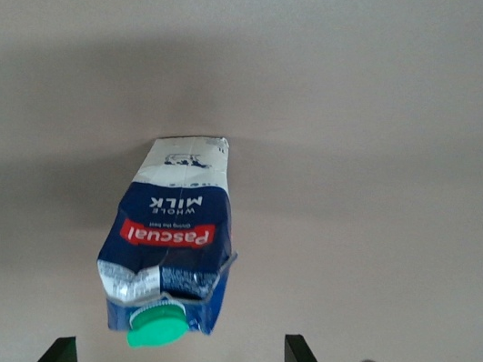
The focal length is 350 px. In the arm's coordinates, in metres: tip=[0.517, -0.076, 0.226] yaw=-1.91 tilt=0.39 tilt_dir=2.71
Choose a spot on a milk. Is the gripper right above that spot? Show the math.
Milk: at (171, 257)
Where the gripper would land: (185, 300)
Error right in the picture ≈ -0.007 m
Error up in the picture ≈ 0.020 m
Picture right, in the arm's axes = (cos(yaw), sin(yaw)) = (cos(-1.91), sin(-1.91)) = (-0.333, -0.943)
Picture up, in the arm's axes = (-sin(yaw), cos(yaw)) = (0.943, -0.333)
Move = error right × picture right + error up × picture up = -0.007 × (-0.333, -0.943) + 0.020 × (0.943, -0.333) = (0.021, 0.000) m
Goal = tip + move = (0.517, -0.076) + (0.021, 0.000) = (0.538, -0.076) m
Length of the move = √(0.021² + 0.000²) = 0.021 m
Lined up (within 0.02 m)? 0.021 ≥ 0.02, so no
